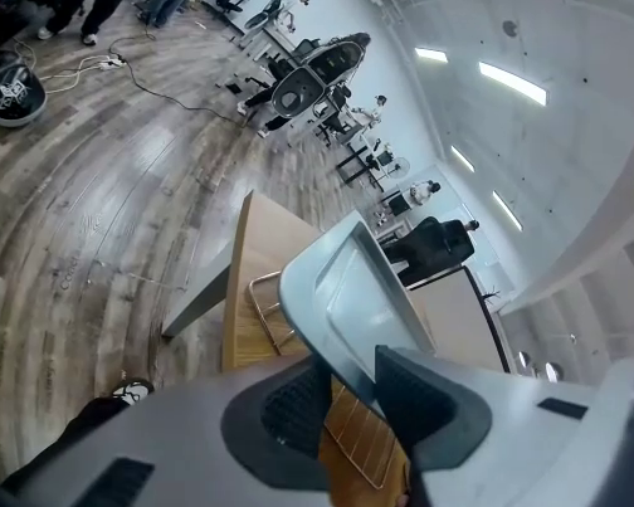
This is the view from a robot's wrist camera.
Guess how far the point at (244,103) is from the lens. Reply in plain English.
Close to 1.66 m.
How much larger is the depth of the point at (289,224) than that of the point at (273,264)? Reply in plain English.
That's about 0.06 m.
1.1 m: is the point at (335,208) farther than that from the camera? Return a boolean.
True
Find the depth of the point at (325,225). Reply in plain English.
About 2.01 m.
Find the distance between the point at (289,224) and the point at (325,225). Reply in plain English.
Looks like 1.75 m.
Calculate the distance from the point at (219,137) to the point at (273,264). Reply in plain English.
My estimate is 1.60 m.
